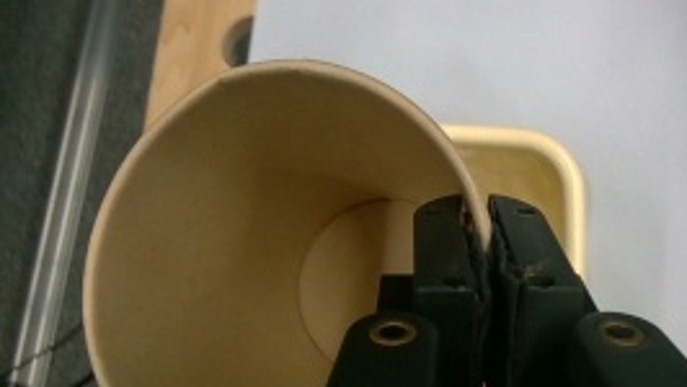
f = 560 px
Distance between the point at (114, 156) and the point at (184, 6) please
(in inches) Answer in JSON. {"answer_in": 34.7}
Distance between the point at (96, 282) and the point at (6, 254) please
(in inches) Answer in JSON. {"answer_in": 56.2}
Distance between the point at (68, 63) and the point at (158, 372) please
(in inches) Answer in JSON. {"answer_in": 58.1}
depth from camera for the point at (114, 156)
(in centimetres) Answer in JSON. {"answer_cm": 131.8}
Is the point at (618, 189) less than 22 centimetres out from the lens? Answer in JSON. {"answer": false}
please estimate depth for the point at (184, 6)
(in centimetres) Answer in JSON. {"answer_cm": 51.8}
